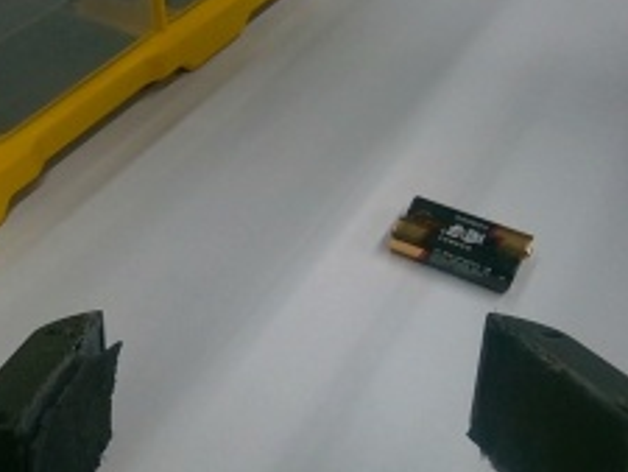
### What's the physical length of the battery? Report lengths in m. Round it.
0.05 meters

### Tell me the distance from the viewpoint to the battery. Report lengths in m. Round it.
0.24 meters

